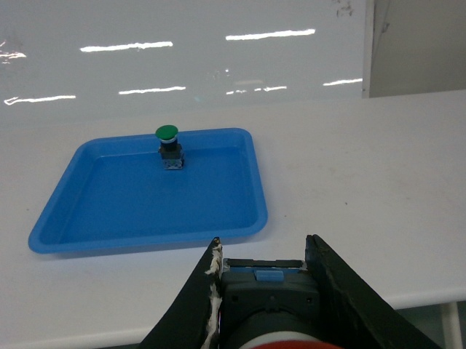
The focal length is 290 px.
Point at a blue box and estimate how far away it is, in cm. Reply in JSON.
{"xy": [148, 229], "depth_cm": 44.1}
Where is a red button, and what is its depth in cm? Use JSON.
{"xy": [271, 295], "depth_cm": 8.1}
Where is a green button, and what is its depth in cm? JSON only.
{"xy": [168, 142], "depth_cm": 49.6}
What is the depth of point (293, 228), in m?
0.43
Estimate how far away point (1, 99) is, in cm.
67.3
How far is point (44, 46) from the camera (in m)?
0.64
